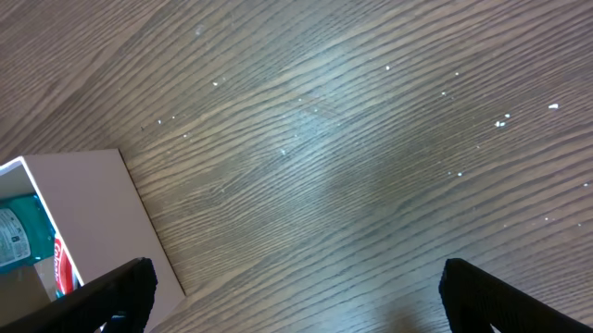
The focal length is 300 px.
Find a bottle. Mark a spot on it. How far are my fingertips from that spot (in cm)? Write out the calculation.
Where the fingertips would meet: at (293, 275), depth ≈ 9.5 cm
Bottle: at (28, 232), depth ≈ 32.6 cm
Forward = object depth - fingertip depth = 32.6 - 9.5 = 23.1 cm
Right of the fingertips ≈ -29.1 cm
Down from the fingertips ≈ 3.9 cm
Total distance = √(forward² + right² + down²) = √(23.1² + (-29.1)² + 3.9²) = 37.4 cm
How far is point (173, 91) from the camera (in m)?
0.317
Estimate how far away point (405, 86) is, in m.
0.272
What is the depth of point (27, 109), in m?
0.356
